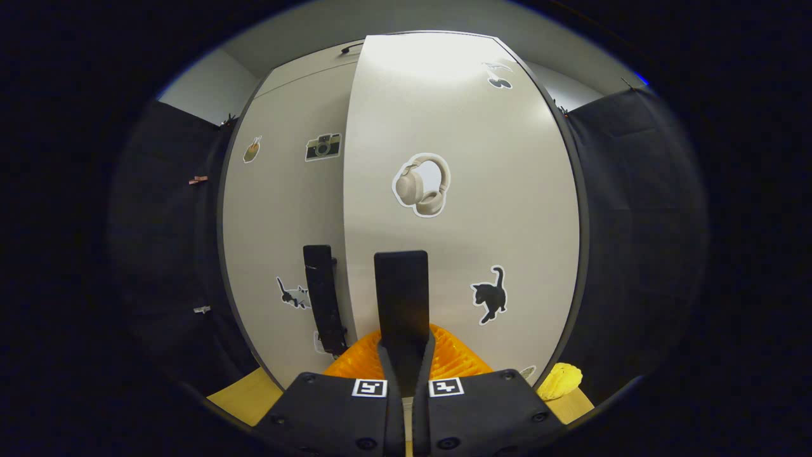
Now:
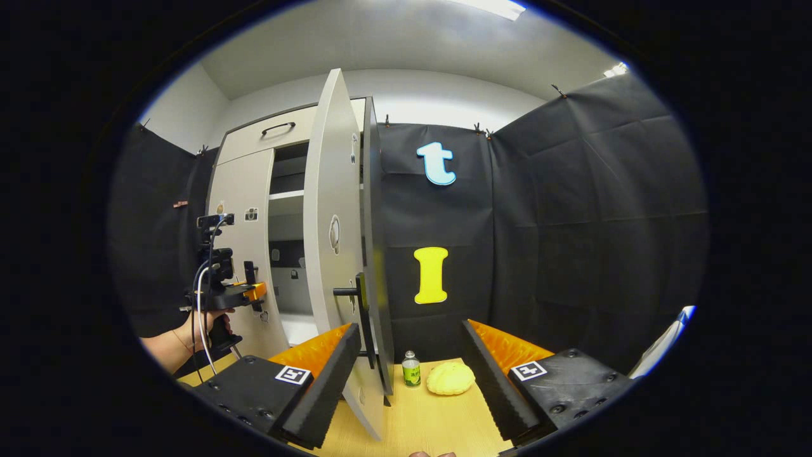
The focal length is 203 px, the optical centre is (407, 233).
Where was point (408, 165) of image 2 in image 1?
hidden
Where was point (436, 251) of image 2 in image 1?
hidden
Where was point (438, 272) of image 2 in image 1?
hidden
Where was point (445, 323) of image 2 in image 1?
hidden
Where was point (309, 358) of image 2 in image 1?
on the gripper
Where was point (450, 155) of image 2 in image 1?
hidden
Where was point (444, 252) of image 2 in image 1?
hidden
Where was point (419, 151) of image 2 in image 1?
hidden
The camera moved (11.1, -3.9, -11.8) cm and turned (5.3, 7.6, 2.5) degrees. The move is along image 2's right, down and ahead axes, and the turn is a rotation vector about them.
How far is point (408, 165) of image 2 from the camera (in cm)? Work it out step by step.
Match in image 1: hidden, so can't triangulate
Depth by eye ≈ 94.8 cm
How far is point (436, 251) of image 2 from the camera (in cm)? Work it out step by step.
Match in image 1: hidden, so can't triangulate
Depth by eye ≈ 94.6 cm
